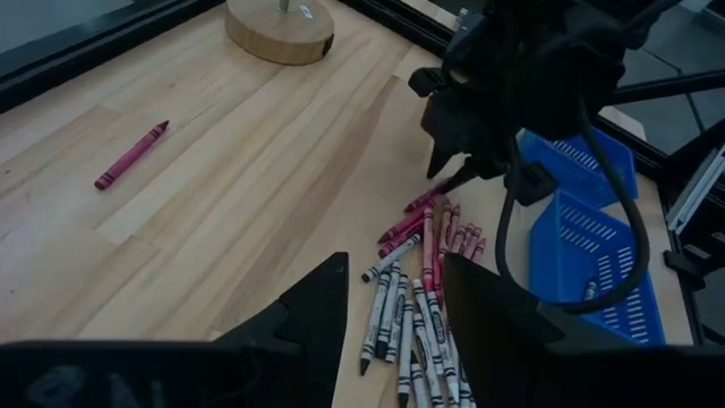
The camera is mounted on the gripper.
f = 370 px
How far sideways must you move the gripper to be aligned with the maroon crayon at (137,151)?

left 8.4 inches

What planar move lines the claw up with the grey-white crayon at (370,273), no forward motion?

left 0.2 inches, down 4.5 inches

the depth at the maroon crayon at (137,151)?

12.8 inches

gripper pushed 20 inches where it points... still short of the grey-white crayon at (370,273)? Return a boolean.

false

